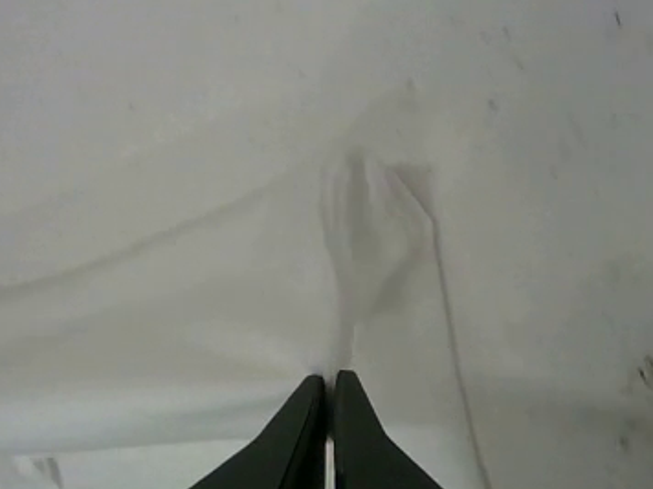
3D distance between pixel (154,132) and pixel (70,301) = 10.0 cm
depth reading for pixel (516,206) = 18.0 cm
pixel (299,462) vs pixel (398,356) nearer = Pixel (299,462)
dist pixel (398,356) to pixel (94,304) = 16.7 cm
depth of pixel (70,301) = 33.6 cm
